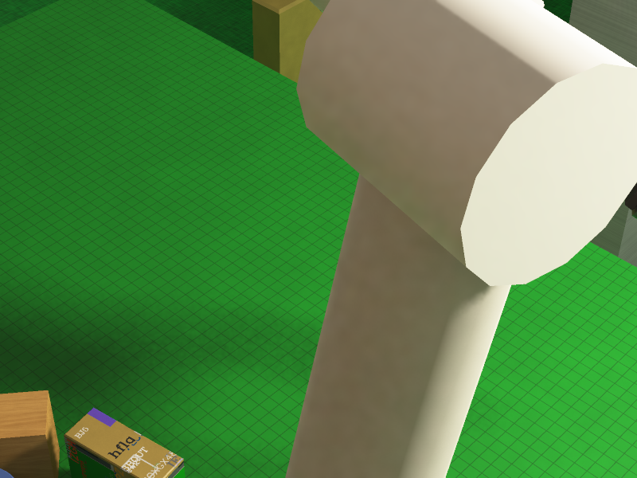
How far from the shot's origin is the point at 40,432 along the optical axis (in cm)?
84.1

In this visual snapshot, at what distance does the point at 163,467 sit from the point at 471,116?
0.446 metres

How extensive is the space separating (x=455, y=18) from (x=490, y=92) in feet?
0.130

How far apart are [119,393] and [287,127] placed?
1.200ft

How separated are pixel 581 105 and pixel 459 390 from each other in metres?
0.153

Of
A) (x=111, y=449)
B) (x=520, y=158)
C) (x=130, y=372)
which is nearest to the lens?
(x=520, y=158)

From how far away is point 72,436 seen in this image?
2.731 feet

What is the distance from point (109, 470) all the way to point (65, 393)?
14.4cm

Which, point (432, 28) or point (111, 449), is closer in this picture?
point (432, 28)

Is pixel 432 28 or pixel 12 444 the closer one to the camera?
pixel 432 28

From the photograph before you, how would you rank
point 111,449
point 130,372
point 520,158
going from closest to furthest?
point 520,158 → point 111,449 → point 130,372

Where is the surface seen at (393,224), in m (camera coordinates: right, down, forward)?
(0.030, -0.006, 0.498)

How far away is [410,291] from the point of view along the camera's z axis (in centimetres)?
50.7

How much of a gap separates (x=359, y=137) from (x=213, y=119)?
0.752 m

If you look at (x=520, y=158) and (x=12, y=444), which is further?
(x=12, y=444)

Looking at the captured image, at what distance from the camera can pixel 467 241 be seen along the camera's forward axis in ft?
1.494

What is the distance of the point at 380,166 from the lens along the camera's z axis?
0.481 meters

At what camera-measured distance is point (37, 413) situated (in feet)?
2.800

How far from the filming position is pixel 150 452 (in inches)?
32.40

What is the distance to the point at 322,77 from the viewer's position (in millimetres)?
497

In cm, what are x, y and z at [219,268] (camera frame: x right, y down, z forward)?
(-8.4, 2.5, 106.0)

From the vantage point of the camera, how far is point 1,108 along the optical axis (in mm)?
1232

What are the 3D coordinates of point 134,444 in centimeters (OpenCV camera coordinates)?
(-12.2, 13.6, 82.7)
